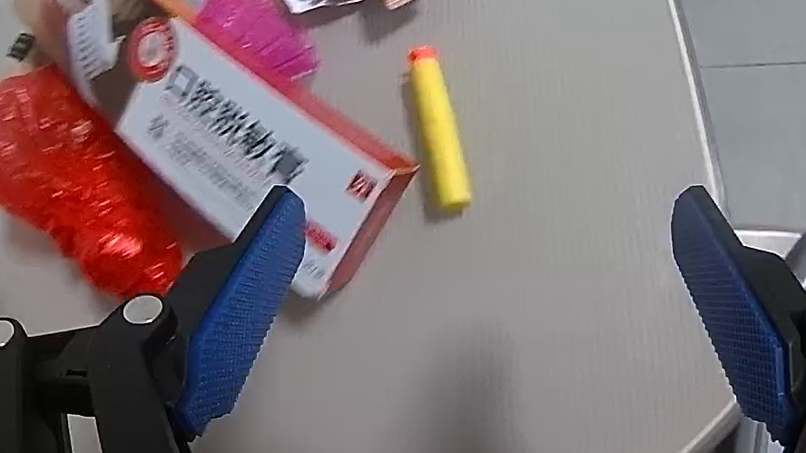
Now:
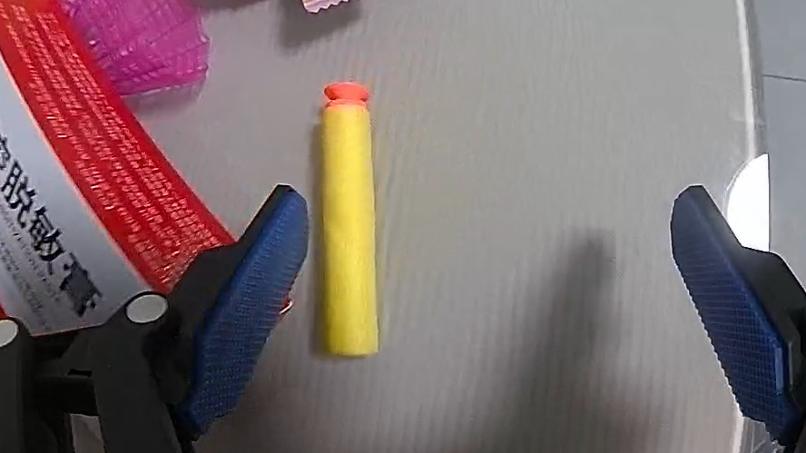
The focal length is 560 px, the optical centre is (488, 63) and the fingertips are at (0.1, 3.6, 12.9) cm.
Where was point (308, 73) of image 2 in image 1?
[389, 53]
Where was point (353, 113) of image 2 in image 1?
[432, 64]
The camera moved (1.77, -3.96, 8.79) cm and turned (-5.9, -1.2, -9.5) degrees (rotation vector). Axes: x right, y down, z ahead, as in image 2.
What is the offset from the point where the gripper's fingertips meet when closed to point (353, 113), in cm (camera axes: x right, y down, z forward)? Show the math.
Match in image 1: (432, 64)
Lens distortion: small
Corrected for the turn = (432, 64) rotated by (5.9, 1.2, 9.5) degrees = (449, -2)
Disparity in y = -2 − 113 = -115 px
Pixels from centre = -2 − 63 = -65 px
Depth = (focal length × move down − pixels from centre × move ahead) ÷ disparity = (560 × (-3.96) − (-65) × 8.79) ÷ (-115) = (-2217.6 − (-571.35)) ÷ (-115) = -1646.25 ÷ (-115) = 14.3 cm
Right of the camera = (x − centre x) × depth ÷ focal length = (353 − 488) × 14.3 ÷ 560 = -3.4 cm
Down from the camera = (y − centre y) × depth ÷ focal length = (113 − 63) × 14.3 ÷ 560 = 1.3 cm
Offset = (right, down, depth) − fingertips = (-3.4, 1.3, 14.3) − (0.1, 3.6, 12.9) = (-3.5, -2.3, 1.4) cm
Would closing now pinch that exact spot? no
